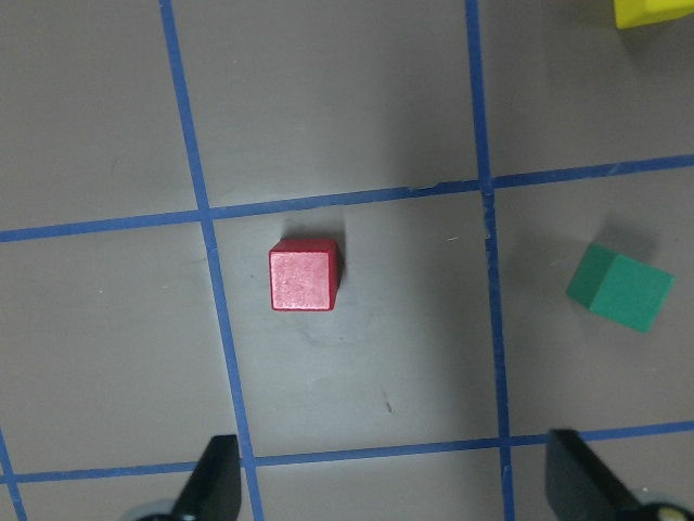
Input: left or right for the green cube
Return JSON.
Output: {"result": "right"}
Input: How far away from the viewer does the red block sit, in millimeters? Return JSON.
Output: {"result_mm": 384}
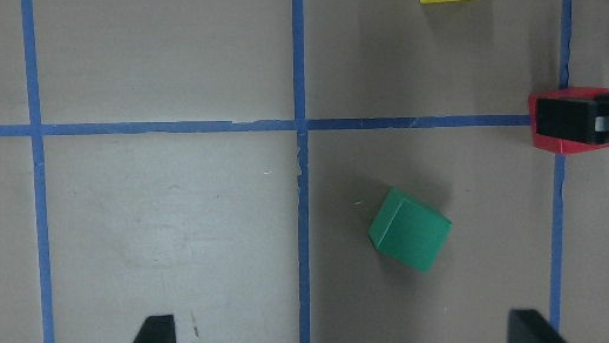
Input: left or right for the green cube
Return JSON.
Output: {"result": "right"}
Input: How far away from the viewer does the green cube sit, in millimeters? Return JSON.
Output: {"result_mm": 458}
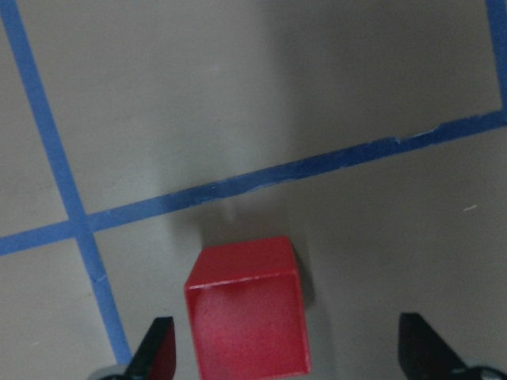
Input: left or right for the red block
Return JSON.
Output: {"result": "left"}
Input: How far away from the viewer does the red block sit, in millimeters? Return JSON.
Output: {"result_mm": 154}
